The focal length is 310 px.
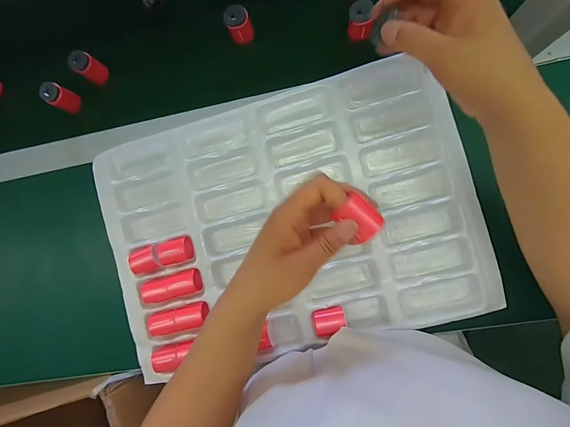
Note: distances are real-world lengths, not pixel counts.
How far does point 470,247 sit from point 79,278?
0.65 m

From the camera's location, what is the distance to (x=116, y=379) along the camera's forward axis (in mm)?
412

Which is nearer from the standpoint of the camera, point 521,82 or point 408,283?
point 521,82

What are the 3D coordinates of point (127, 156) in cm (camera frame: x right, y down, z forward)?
(-21.2, -7.7, 41.3)

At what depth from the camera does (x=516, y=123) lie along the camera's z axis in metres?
0.24

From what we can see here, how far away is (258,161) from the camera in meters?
0.40

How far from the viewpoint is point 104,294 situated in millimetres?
611

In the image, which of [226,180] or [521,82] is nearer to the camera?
[521,82]

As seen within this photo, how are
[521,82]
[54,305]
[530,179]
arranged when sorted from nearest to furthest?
1. [521,82]
2. [530,179]
3. [54,305]

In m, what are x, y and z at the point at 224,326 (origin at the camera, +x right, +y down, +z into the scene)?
(-0.050, 0.095, 0.258)

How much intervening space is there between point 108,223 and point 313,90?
322 mm

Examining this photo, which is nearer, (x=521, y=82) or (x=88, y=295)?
(x=521, y=82)

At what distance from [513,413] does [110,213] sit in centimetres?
46.7

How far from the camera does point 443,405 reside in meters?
0.22

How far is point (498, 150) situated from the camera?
0.907 ft

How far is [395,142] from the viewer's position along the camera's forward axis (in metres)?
0.37

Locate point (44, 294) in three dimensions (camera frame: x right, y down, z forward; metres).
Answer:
(-0.416, 0.140, 0.532)

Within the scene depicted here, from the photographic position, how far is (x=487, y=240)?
1.156 feet

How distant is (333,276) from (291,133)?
0.618 feet

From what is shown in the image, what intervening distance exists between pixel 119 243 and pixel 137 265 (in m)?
0.04

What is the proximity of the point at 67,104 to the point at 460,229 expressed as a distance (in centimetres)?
54.5

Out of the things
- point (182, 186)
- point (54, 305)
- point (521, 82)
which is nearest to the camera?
point (521, 82)

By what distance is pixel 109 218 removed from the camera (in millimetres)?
416
